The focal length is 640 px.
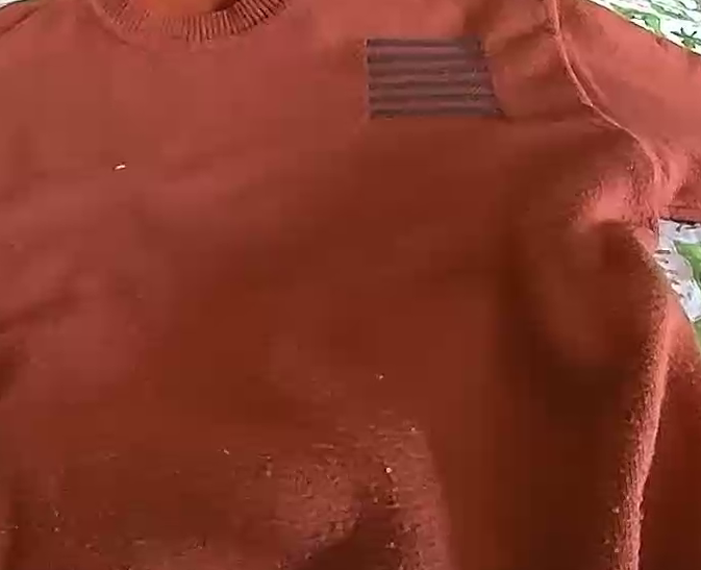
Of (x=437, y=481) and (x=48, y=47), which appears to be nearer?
(x=437, y=481)

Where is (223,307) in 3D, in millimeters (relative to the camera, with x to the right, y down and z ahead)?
(-46, 8, 231)

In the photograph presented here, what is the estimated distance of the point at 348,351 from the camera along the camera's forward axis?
20.3 centimetres

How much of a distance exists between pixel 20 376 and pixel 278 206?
148 mm

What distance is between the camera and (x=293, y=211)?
0.948 ft

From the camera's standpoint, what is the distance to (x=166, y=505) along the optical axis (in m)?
0.146

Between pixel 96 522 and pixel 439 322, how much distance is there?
13.0cm

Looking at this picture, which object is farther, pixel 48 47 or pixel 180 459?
pixel 48 47

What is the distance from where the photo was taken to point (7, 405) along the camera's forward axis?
167 mm

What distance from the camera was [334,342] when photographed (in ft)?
0.685

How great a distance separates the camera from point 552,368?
0.624 feet

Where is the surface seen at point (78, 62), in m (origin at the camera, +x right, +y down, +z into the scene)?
(-0.160, -0.148, 0.363)

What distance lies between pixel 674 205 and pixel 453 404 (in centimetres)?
18.1

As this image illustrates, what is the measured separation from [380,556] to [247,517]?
0.033 meters

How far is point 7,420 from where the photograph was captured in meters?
0.164

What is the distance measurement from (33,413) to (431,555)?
0.118 meters

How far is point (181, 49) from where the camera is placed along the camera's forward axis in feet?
1.250

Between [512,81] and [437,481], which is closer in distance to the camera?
[437,481]

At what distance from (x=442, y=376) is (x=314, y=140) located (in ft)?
0.565

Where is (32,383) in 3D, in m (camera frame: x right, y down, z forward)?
(-0.094, 0.028, 0.172)

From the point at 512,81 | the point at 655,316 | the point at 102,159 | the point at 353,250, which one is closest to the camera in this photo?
the point at 655,316

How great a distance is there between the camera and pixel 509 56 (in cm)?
37.0

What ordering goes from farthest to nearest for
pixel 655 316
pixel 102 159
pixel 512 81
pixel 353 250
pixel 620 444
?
pixel 512 81 > pixel 102 159 > pixel 353 250 > pixel 655 316 > pixel 620 444
